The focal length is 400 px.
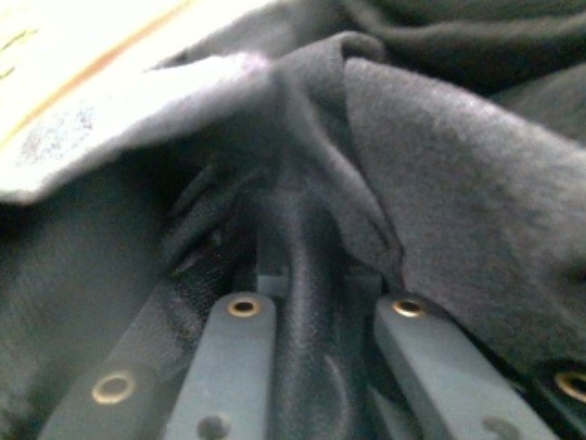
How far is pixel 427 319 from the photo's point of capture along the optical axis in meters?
0.075

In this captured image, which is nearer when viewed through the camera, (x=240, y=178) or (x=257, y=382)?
(x=257, y=382)

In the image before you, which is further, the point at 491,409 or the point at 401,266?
the point at 401,266

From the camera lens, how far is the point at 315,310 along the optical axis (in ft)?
0.273

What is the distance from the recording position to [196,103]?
0.081 metres

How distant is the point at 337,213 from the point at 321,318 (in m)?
0.025

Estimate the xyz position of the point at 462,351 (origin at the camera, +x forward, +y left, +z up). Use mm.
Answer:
(66, -27, -21)

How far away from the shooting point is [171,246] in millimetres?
102

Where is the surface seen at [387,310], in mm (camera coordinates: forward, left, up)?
(77, -18, -17)

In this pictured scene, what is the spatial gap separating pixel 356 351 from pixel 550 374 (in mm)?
33

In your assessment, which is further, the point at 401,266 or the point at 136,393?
the point at 401,266

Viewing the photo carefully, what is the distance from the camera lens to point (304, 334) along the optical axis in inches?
3.16

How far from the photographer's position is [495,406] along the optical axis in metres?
0.055

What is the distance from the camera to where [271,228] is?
9.3 cm

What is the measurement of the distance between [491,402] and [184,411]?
4.1 centimetres

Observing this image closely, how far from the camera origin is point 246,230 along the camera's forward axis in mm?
101
